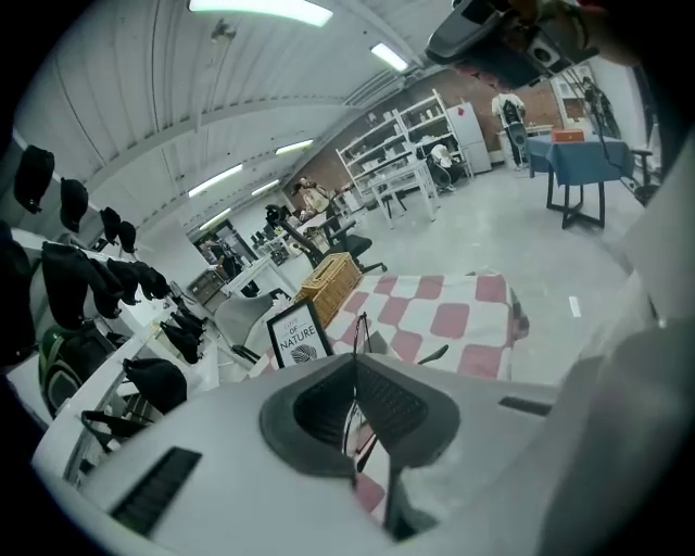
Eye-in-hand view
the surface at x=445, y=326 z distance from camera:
0.290 m
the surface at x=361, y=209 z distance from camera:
4.993 m
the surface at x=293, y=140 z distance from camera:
3.621 m
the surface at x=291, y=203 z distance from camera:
5.666 m
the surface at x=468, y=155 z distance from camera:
2.524 m
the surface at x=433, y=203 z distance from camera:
2.529 m
